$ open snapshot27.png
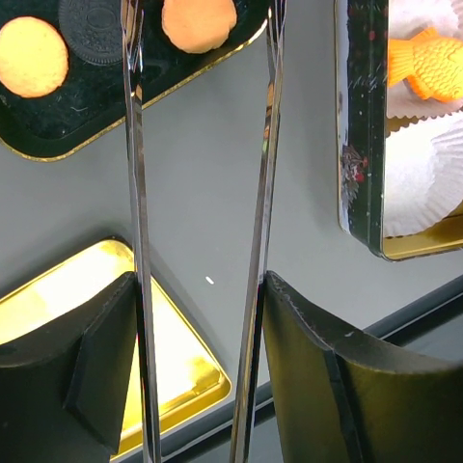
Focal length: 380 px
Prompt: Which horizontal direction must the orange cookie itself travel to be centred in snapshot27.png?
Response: Right.

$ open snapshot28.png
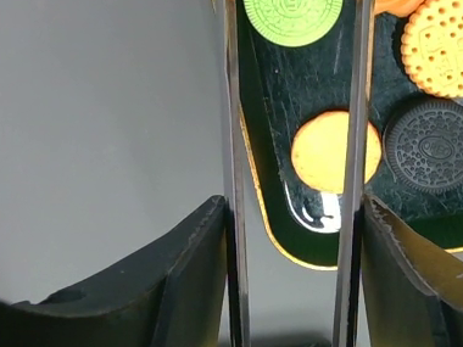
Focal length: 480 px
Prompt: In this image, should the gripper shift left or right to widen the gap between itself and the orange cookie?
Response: Left.

